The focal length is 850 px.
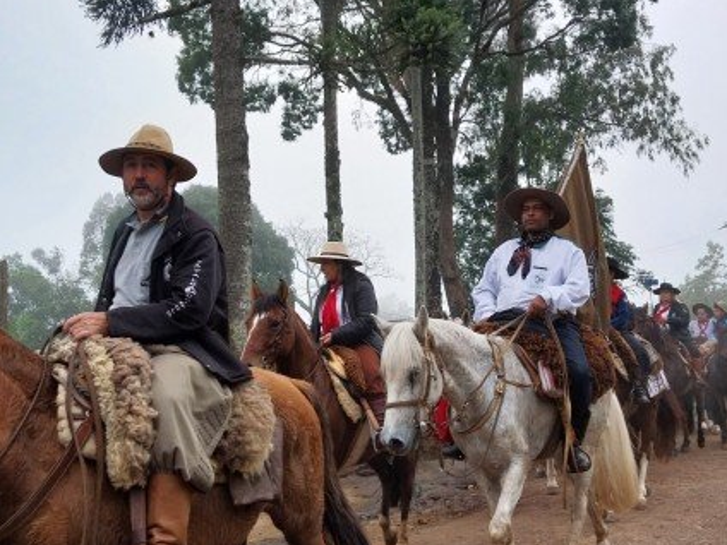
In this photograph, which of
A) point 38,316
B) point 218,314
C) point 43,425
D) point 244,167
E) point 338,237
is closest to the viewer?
point 43,425

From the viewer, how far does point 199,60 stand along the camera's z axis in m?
18.7

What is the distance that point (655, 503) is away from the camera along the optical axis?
9.84m

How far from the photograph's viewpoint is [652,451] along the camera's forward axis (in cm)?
1264

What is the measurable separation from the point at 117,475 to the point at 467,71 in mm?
16467

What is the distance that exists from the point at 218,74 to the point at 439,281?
9060 millimetres

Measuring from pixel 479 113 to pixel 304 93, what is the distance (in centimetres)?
418

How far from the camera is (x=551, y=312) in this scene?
6.69m

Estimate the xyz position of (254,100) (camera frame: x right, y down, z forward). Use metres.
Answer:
(-2.47, -3.90, 19.16)

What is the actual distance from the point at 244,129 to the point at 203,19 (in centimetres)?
943

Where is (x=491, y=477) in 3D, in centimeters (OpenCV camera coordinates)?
(96, 154, 638)

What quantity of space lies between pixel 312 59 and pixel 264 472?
328 inches

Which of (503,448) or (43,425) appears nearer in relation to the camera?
(43,425)

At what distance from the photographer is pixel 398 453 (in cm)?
551

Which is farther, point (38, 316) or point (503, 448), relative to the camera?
point (38, 316)

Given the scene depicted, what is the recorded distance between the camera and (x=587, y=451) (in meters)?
7.20

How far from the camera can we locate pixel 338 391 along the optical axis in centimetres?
739

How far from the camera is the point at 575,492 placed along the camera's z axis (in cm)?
695

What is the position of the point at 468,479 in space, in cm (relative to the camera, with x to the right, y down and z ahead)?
(147, 288, 1186)

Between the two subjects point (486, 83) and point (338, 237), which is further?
point (486, 83)

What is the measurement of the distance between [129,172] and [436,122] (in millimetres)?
14675

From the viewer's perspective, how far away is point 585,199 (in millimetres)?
9235

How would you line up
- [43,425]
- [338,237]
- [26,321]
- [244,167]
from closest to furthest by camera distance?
[43,425], [244,167], [338,237], [26,321]
